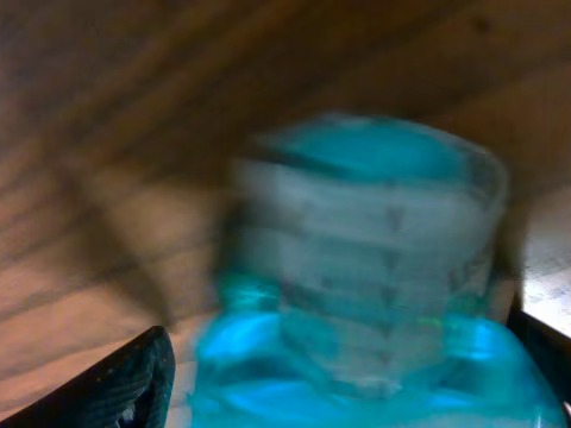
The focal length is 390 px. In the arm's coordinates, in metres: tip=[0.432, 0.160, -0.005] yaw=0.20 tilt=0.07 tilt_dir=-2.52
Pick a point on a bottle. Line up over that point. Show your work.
Bottle: at (350, 342)
Spot straight below the gripper: (328, 353)
Gap right in the picture: about 0.006 m
Gap up in the picture: about 0.013 m
Picture right, in the arm's axes = (cos(yaw), sin(yaw)) = (cos(0.20), sin(0.20)) = (0.980, 0.199)
Picture up, in the arm's axes = (-sin(yaw), cos(yaw)) = (-0.199, 0.980)
Move = gap right * picture right + gap up * picture up = 0.006 * (0.980, 0.199) + 0.013 * (-0.199, 0.980) = (0.003, 0.014) m
Goal = tip + move = (0.432, 0.160) + (0.003, 0.014) = (0.435, 0.174) m
Length of the move = sqrt(0.003^2 + 0.014^2) = 0.014 m
Lined up to begin with (within 0.02 m)? 0.014 < 0.02, so yes
